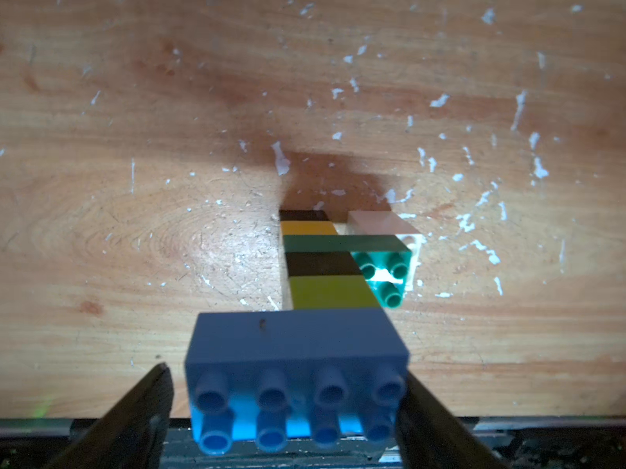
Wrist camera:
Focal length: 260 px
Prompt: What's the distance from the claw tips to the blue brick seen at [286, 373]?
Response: approximately 2.8 centimetres

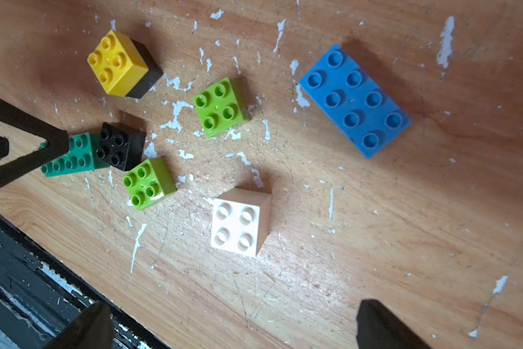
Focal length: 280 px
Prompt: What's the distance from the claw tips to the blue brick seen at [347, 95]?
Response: approximately 13.4 centimetres

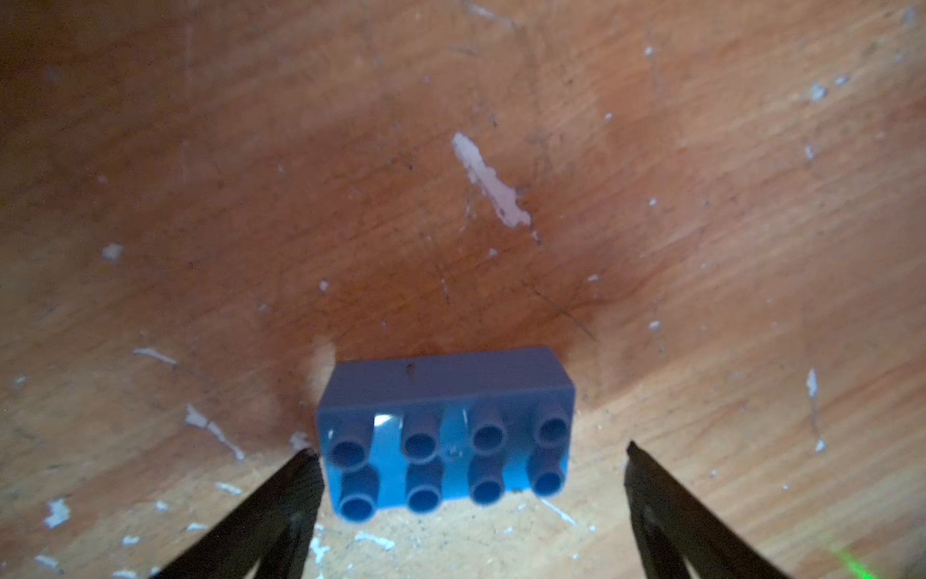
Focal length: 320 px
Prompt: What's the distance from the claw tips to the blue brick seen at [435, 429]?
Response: approximately 2.6 centimetres

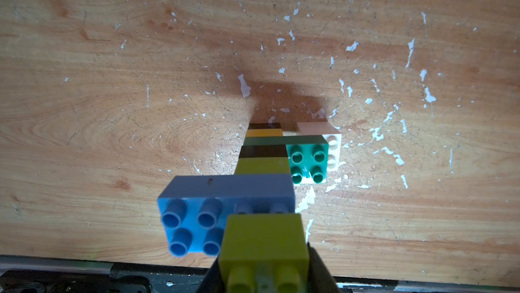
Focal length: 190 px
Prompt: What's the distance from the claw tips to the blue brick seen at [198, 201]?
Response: approximately 4.3 centimetres

